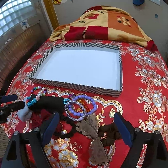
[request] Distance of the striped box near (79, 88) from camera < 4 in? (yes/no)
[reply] no
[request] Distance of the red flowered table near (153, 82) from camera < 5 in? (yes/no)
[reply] no
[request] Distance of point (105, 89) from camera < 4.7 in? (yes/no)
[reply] no
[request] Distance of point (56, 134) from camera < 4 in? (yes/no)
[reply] no
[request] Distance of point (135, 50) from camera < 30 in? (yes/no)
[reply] yes
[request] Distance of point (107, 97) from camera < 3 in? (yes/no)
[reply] no
